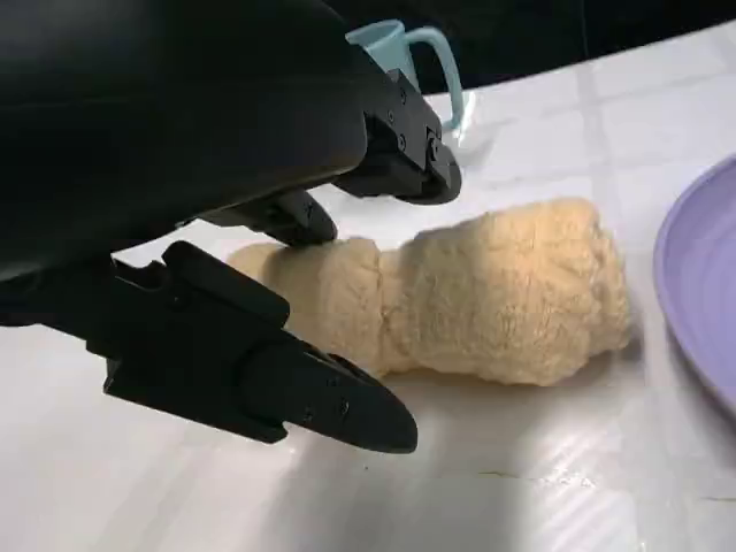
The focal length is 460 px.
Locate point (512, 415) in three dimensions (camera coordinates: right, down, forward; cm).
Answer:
(5.0, 5.1, 16.5)

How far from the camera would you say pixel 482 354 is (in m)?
0.152

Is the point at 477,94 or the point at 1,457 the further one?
the point at 477,94

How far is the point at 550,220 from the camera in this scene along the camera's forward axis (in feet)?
0.491

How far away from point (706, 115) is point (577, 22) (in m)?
0.448

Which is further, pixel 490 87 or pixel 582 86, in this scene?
pixel 490 87

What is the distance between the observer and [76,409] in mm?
281

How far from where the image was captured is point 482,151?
33.1 centimetres

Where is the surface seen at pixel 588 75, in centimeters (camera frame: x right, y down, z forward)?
(17.2, -16.4, 36.1)

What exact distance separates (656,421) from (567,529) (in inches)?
1.79

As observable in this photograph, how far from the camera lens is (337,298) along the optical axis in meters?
0.162

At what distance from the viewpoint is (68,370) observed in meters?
0.325

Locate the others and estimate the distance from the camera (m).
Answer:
[506,293], 0.146 m

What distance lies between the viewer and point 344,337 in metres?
0.164

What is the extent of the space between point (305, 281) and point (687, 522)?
135 millimetres

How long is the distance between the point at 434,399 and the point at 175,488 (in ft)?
0.404

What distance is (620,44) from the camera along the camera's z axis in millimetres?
609

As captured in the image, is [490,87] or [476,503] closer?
[476,503]
